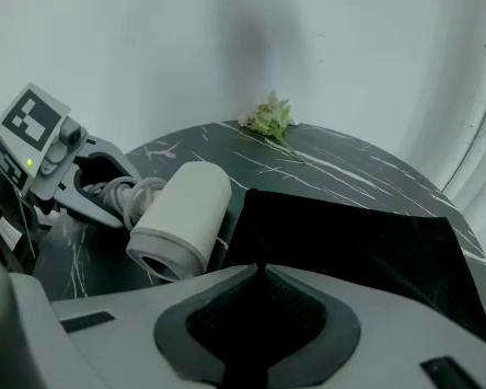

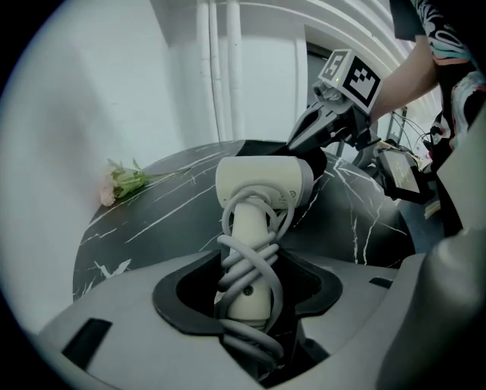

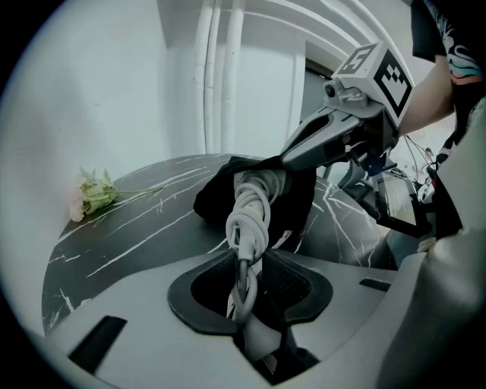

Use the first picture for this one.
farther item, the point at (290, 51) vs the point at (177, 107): the point at (177, 107)
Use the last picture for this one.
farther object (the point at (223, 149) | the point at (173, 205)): the point at (223, 149)
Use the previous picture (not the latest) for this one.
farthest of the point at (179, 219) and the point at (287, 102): the point at (287, 102)
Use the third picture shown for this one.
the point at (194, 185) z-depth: 28 centimetres
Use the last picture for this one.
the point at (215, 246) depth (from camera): 14 centimetres
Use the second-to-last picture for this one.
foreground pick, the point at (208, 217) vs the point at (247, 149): the point at (208, 217)
